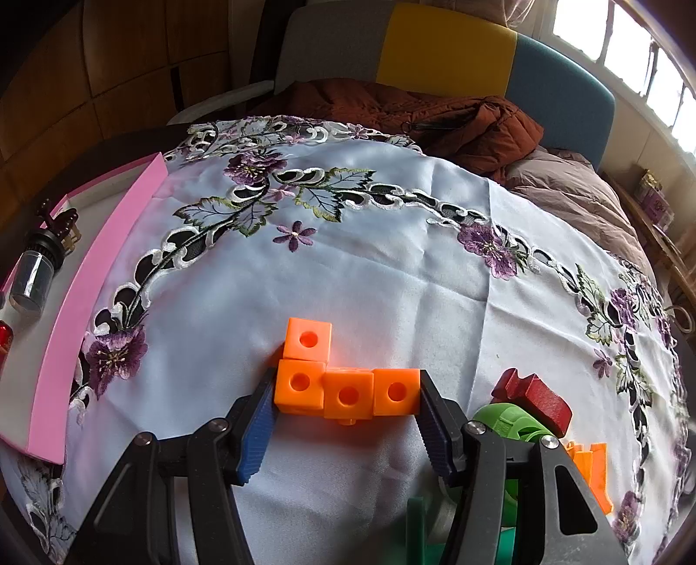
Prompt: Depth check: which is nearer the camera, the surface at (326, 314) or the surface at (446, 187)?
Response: surface at (326, 314)

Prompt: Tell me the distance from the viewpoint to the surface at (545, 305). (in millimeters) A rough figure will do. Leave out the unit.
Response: 166

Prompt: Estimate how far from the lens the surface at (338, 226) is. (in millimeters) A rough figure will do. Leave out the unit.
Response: 182

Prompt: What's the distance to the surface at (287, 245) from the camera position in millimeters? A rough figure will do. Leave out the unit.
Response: 166

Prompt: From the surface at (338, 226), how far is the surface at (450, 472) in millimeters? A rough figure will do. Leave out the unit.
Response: 162

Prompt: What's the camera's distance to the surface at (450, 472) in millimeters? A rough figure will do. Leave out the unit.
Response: 62

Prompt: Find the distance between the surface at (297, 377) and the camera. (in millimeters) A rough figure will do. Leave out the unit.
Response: 104

